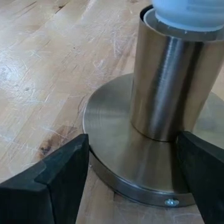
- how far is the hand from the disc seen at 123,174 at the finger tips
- 2 cm
